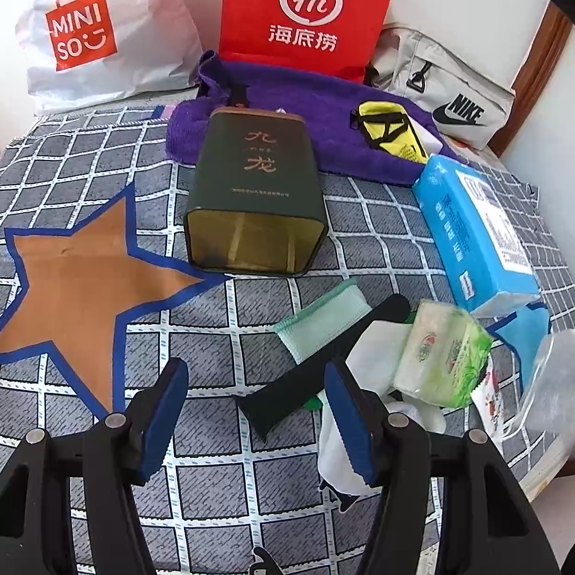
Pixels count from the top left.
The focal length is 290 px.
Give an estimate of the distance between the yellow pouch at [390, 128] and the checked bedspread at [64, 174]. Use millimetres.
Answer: The distance is about 371 millimetres.
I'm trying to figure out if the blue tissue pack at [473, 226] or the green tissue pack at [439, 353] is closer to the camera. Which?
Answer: Looks like the green tissue pack.
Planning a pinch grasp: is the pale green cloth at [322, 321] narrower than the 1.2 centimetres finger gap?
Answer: no
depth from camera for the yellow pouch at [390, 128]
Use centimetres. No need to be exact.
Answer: Its depth is about 29 centimetres.
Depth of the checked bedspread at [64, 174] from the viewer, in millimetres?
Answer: Maybe 224 millimetres.
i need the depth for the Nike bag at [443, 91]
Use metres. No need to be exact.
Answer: Around 0.32 metres.
